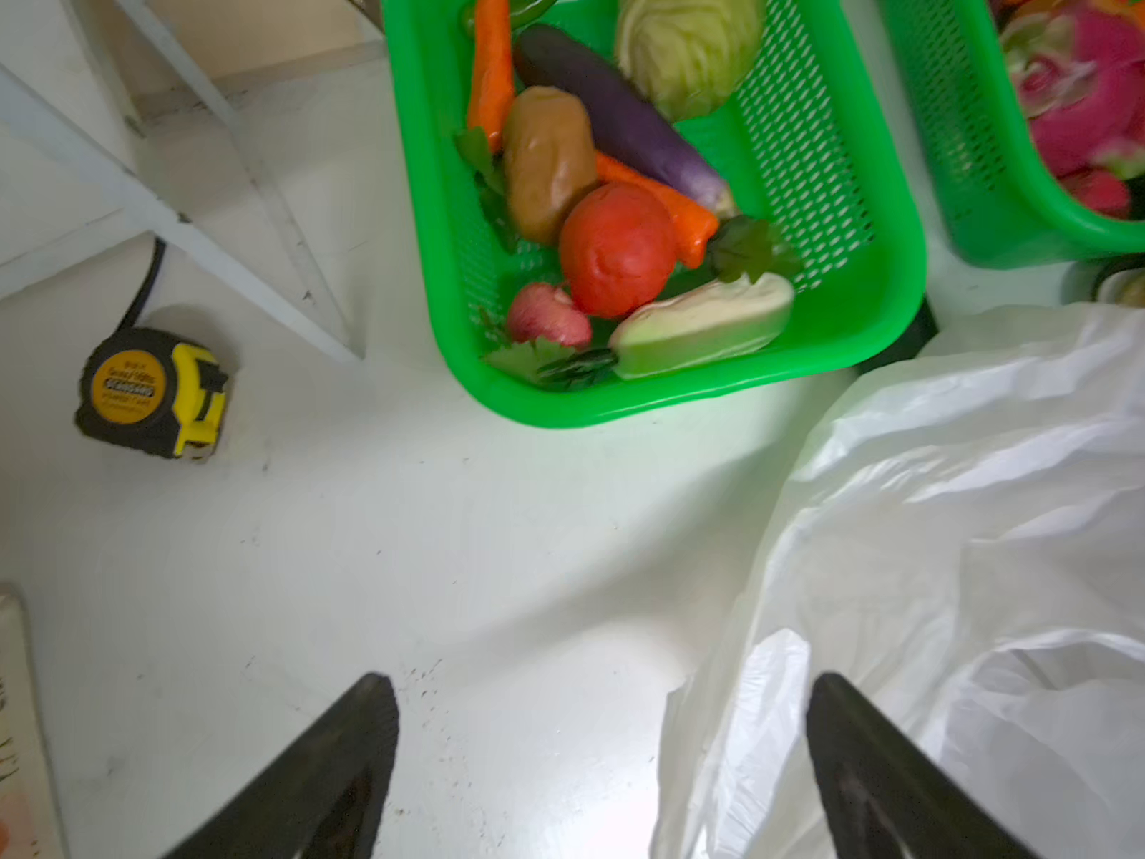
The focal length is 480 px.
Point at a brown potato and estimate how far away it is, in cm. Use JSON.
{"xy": [550, 150], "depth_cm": 29.7}
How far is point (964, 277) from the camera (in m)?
0.364
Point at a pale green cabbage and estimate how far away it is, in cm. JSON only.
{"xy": [684, 43], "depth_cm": 29.9}
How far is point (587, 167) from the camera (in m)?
0.309
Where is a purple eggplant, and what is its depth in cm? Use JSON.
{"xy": [631, 132], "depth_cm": 32.5}
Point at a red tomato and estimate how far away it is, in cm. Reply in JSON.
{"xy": [617, 245], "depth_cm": 27.7}
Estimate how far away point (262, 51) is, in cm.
37.2
